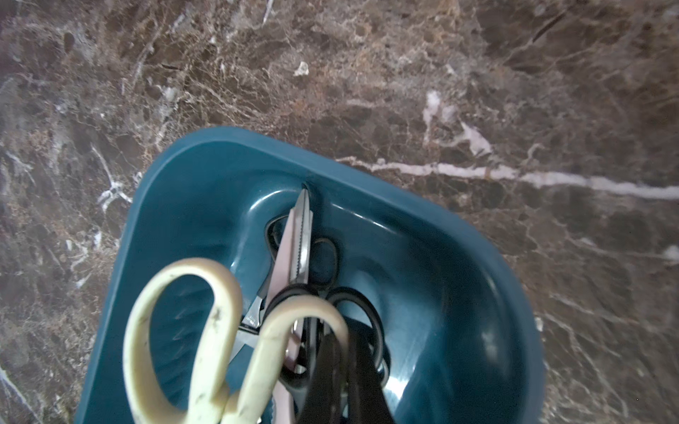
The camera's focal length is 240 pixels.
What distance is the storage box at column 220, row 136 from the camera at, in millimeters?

92 mm.

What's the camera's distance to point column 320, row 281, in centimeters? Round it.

Somewhere near 15 cm.

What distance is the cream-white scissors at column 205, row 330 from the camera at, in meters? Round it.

The camera is 0.09 m from the cream-white scissors at column 205, row 330.

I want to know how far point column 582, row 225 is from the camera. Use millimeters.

About 115 mm.

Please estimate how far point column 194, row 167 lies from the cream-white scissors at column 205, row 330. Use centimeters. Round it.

My estimate is 7 cm.

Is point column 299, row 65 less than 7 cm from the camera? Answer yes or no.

No

